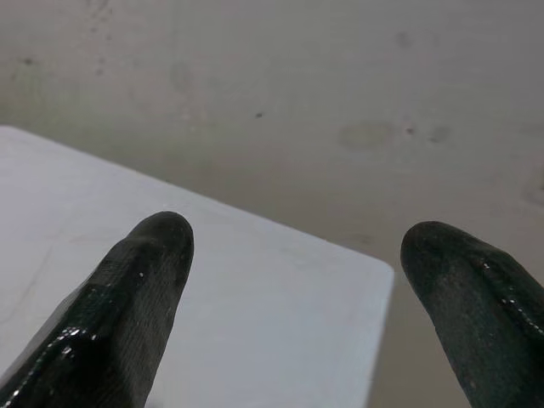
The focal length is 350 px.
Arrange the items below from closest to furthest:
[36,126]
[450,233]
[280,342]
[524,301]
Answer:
[524,301] → [450,233] → [280,342] → [36,126]

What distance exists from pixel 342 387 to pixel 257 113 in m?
0.412

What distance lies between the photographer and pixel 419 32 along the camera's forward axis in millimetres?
440

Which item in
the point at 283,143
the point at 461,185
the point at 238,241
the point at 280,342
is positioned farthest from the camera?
the point at 283,143

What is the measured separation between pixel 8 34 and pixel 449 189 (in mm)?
1024

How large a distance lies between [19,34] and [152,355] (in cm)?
103.5

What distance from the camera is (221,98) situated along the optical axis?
1.833 feet

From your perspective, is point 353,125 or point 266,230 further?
point 353,125

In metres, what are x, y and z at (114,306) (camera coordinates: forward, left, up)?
(0.059, 0.028, -0.018)

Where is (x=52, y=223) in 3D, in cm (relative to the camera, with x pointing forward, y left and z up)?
(36.7, 23.8, -2.1)

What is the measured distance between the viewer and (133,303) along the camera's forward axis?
0.062m

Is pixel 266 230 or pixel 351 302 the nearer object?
pixel 351 302

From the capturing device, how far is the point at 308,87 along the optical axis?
1.662ft

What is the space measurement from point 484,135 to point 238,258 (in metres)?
0.354

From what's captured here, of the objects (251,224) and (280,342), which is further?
(251,224)

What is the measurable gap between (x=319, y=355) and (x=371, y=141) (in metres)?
0.326

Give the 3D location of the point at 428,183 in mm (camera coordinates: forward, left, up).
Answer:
(487, -218, 28)

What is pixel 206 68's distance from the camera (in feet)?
1.816

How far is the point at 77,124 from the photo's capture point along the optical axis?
81.3 cm

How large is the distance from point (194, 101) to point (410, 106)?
342 mm

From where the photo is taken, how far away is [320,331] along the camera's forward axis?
296 mm

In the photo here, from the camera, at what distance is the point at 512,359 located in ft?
0.199

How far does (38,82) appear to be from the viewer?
2.730 ft
